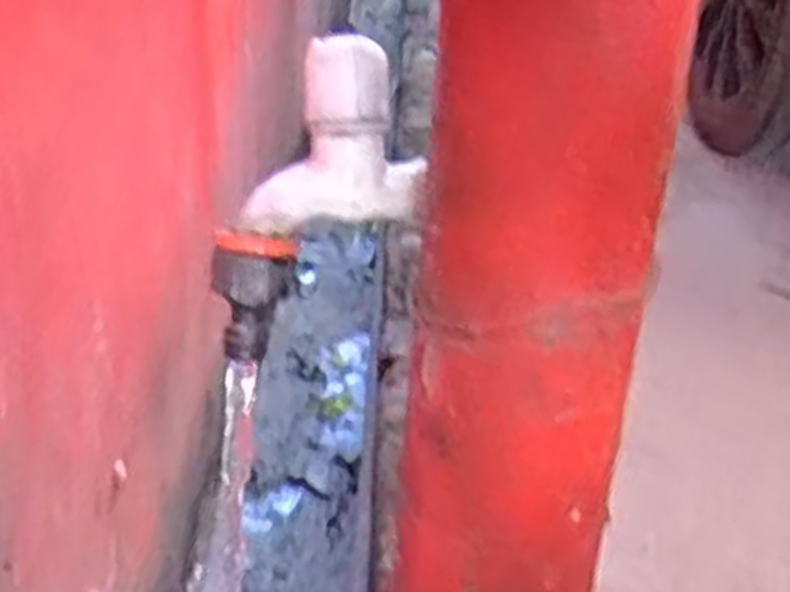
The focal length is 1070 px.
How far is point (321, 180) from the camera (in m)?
0.36
